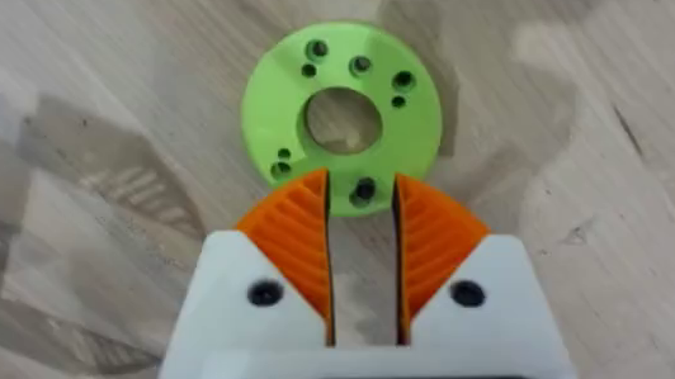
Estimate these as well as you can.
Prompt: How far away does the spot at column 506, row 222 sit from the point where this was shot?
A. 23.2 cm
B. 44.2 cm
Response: A

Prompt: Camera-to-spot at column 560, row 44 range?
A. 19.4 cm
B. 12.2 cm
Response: A

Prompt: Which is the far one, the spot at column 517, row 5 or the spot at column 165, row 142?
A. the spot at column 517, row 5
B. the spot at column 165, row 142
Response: B

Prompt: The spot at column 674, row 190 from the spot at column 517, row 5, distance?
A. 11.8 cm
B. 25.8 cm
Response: A

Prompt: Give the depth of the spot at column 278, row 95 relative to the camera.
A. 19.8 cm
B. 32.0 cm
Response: A

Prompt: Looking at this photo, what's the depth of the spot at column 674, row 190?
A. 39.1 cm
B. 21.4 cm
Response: B

